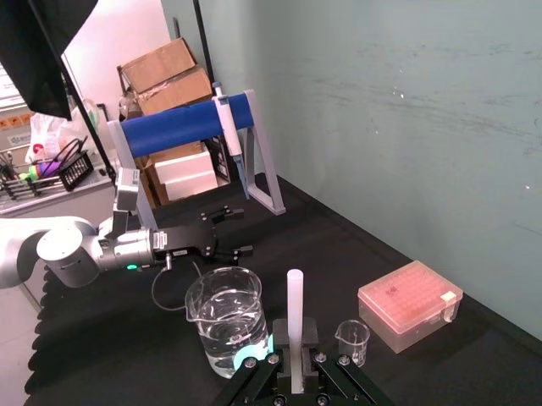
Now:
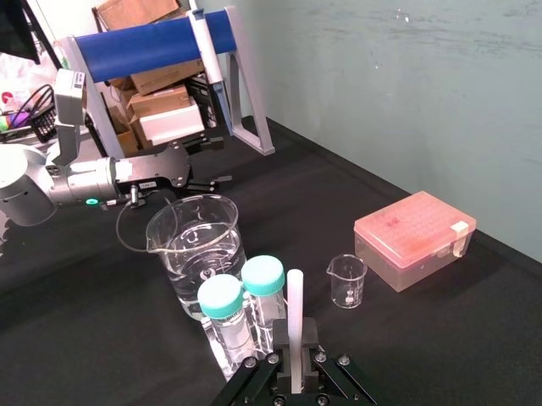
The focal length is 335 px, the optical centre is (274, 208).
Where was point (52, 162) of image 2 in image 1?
[104, 237]
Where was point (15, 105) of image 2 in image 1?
[44, 155]
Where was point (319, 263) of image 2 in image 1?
[328, 326]
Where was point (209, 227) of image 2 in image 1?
[235, 293]
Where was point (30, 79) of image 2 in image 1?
[60, 132]
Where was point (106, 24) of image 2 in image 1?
[129, 80]
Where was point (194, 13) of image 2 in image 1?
[219, 99]
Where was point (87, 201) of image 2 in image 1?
[128, 267]
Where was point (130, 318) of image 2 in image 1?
[164, 373]
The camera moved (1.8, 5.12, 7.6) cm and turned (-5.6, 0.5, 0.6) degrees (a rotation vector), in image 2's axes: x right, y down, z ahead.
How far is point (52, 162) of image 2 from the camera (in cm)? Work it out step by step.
Same point in image 1: (104, 237)
Lens distortion: small
Corrected for the turn = (104, 237) rotated by (5.6, -0.5, -0.6) degrees = (101, 206)
Disparity in x = 101 - 52 = 49 px
Pixels from centre = 101 - 274 = -173 px
Depth = (focal length * move right - pixels from centre * move ahead) / disparity = (335 * 1.8 - (-173) * 7.6) / 49 = (603 - (-1314.8)) / 49 = 1917.8 / 49 = 39.1 cm
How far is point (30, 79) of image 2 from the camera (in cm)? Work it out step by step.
Same point in image 1: (60, 132)
Lens distortion: small
Corrected for the turn = (60, 132) rotated by (5.6, -0.5, -0.6) degrees = (49, 98)
Disparity in x = 49 - 30 = 19 px
Pixels from centre = 49 - 274 = -225 px
Depth = (focal length * move right - pixels from centre * move ahead) / disparity = (335 * 1.8 - (-225) * 7.6) / 19 = (603 - (-1710)) / 19 = 2313 / 19 = 121.7 cm
